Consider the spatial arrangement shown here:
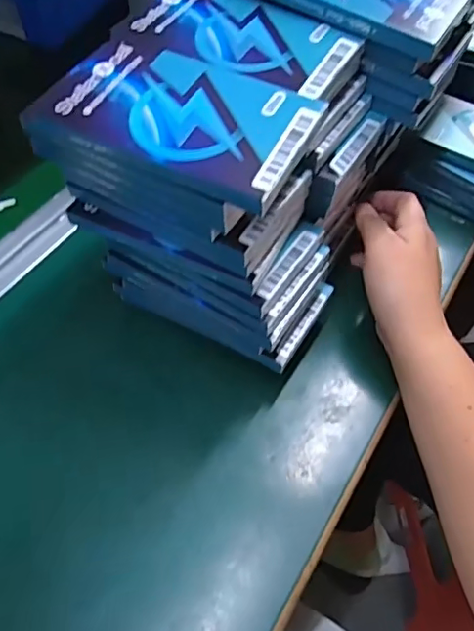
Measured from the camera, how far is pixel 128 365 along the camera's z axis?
41.5cm

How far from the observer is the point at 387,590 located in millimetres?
992

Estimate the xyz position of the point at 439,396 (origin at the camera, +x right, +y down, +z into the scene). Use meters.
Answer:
(0.129, 0.051, 0.352)

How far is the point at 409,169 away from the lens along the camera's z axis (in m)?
0.499

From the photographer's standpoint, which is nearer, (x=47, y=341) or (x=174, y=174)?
(x=174, y=174)

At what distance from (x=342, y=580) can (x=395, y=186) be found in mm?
743

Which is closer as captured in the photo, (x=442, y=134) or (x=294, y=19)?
(x=294, y=19)

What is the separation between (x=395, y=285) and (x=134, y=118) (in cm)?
19.9

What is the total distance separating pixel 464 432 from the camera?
340mm

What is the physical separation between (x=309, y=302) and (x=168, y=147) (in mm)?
166

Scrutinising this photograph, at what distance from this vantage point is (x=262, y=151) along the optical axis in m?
0.271

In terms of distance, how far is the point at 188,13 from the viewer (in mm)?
343

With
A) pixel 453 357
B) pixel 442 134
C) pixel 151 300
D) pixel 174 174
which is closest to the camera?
pixel 174 174

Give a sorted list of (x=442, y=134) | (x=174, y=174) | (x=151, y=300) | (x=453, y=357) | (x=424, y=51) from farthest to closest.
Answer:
1. (x=442, y=134)
2. (x=151, y=300)
3. (x=453, y=357)
4. (x=424, y=51)
5. (x=174, y=174)

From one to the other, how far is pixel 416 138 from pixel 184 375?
0.947ft

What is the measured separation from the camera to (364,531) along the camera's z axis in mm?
936

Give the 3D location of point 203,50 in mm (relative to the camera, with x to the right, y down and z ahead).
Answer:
(-19, -154, 324)

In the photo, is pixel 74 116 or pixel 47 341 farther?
pixel 47 341

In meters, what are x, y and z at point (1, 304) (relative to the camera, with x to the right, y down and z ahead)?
(-0.180, -0.009, 0.440)

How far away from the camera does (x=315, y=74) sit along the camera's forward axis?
312 mm

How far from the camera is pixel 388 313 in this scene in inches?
14.91

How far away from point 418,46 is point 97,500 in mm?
341

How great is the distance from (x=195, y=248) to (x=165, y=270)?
0.117 feet
